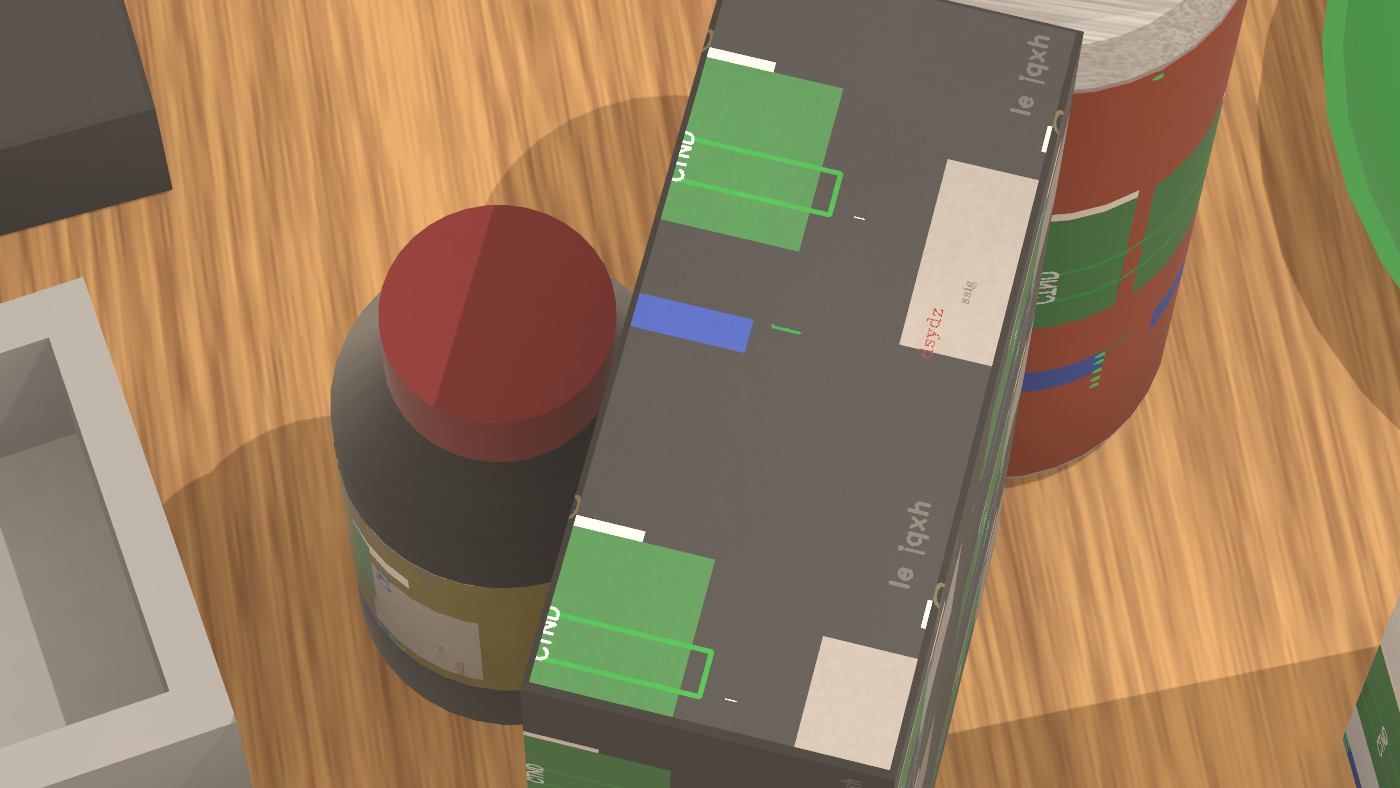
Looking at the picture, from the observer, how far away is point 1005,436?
630mm

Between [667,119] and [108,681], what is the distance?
0.119 m

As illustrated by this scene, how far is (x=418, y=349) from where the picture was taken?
2.028ft

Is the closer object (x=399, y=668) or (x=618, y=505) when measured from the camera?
(x=618, y=505)

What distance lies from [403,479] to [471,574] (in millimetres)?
17

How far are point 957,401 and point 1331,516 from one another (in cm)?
18.4

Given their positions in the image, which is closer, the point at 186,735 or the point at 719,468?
the point at 719,468

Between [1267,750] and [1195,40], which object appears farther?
[1267,750]

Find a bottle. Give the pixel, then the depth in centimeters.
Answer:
(471,443), 62.2 centimeters

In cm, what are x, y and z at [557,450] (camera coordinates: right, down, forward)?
(-1.8, 0.7, 62.8)

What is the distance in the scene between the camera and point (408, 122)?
0.734 metres

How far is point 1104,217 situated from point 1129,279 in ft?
0.088

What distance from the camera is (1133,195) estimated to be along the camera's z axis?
2.056 feet

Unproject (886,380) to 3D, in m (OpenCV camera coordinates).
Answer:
(0.020, -0.001, 0.540)

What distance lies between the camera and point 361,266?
0.725 m

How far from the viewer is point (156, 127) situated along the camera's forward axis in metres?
0.708

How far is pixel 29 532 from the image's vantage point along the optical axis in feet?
2.312

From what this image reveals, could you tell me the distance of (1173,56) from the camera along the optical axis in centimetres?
59.3
